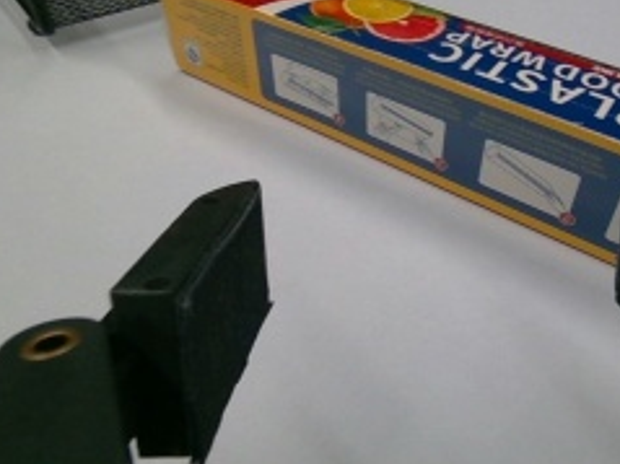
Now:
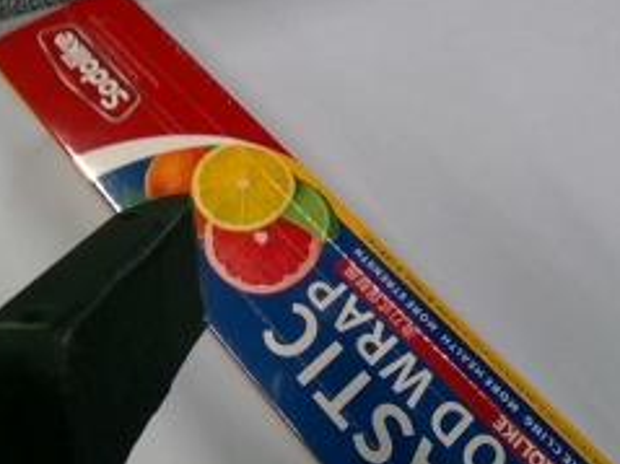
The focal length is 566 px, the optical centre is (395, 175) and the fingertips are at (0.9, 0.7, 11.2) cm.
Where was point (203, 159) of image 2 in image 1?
[345, 0]
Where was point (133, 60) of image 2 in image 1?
out of view
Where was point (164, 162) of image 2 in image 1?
[319, 3]
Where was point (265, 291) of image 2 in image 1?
[419, 40]
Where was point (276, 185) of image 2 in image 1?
[399, 5]
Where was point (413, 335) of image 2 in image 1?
[523, 45]
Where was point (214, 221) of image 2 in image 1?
[368, 20]
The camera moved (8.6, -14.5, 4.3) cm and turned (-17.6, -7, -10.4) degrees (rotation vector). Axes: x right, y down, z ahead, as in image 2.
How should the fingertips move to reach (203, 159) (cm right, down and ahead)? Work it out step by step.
Same point in image 1: (345, 0)
Lens distortion: small
Without the rotation = (345, 0) rotated by (17.6, 7, 10.4) degrees = (467, -218)
Disparity in y = -218 - 159 = -377 px
Pixels from centre = -218 - 175 = -393 px
Depth = (focal length * move down - pixels from centre * move ahead) / disparity = (566 * (-14.5) - (-393) * 4.3) / (-377) = (-8207 - (-1689.9)) / (-377) = -6517.1 / (-377) = 17.3 cm
Right of the camera = (x - centre x) * depth / focal length = (203 - 395) * 17.3 / 566 = -5.9 cm
Down from the camera = (y - centre y) * depth / focal length = (159 - 175) * 17.3 / 566 = -0.5 cm
From the fingertips = (right, down, depth) - fingertips = (-5.9, -0.5, 17.3) - (0.9, 0.7, 11.2) = (-6.8, -1.2, 6.1) cm
Would the fingertips close on that exact spot? no
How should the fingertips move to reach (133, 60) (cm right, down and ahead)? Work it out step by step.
Same point in image 1: out of view, so can't triangulate
Depth by eye: about 19.0 cm
Right of the camera = (x - centre x) * depth / focal length = (133 - 395) * 19.0 / 566 = -8.8 cm
Down from the camera = (y - centre y) * depth / focal length = (60 - 175) * 19.0 / 566 = -3.9 cm
From the fingertips = (right, down, depth) - fingertips = (-8.8, -3.9, 19.0) - (0.9, 0.7, 11.2) = (-9.7, -4.6, 7.8) cm
Would the fingertips close on that exact spot? no
